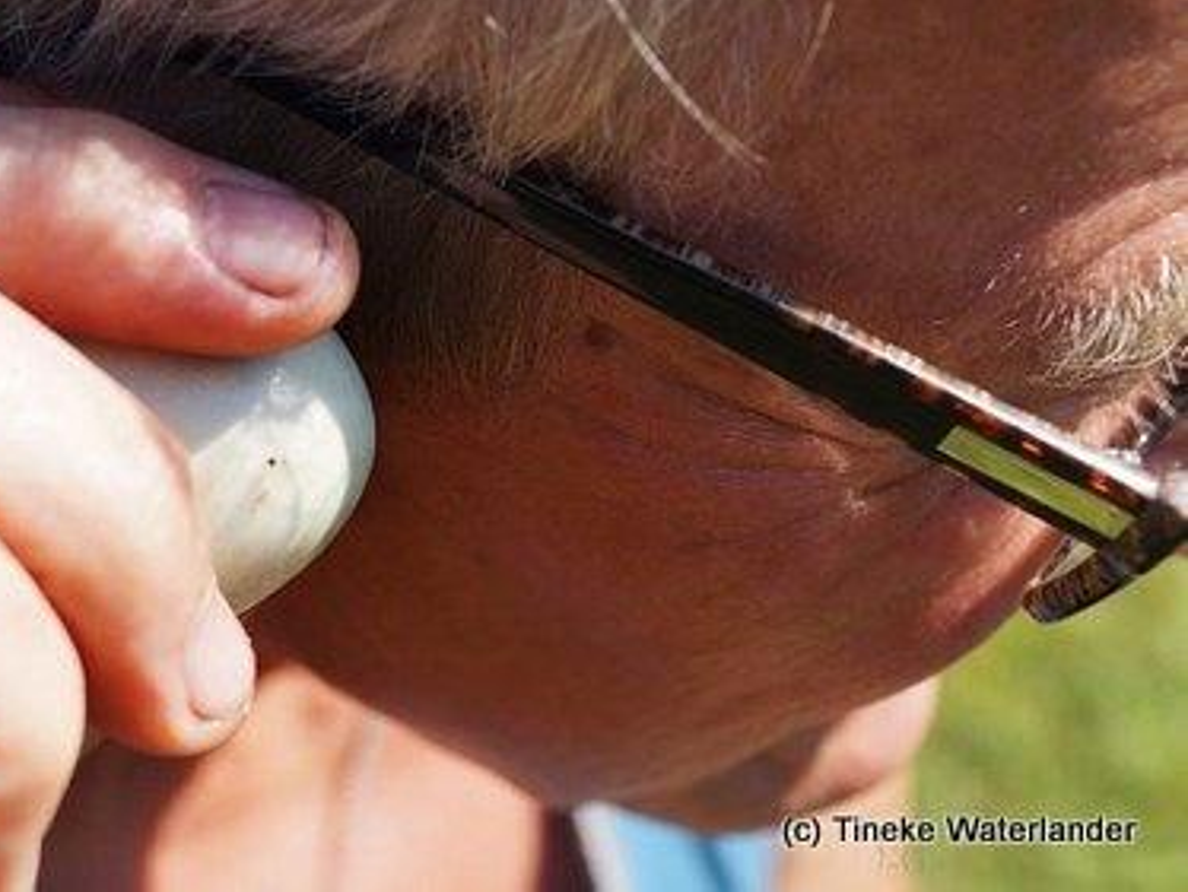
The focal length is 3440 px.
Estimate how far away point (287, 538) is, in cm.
36.6
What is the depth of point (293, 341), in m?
0.36
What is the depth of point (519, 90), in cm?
35.0
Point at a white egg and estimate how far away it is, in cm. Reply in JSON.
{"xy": [262, 449], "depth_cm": 35.8}
